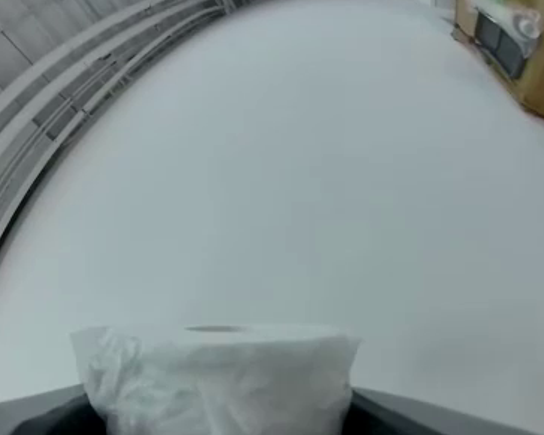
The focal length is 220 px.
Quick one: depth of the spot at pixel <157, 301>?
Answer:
299 mm.
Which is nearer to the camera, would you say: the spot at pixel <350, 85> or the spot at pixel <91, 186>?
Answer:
The spot at pixel <350, 85> is closer.
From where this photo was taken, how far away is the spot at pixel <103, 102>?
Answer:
Maybe 1384 mm.
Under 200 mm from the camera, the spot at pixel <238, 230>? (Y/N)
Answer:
N
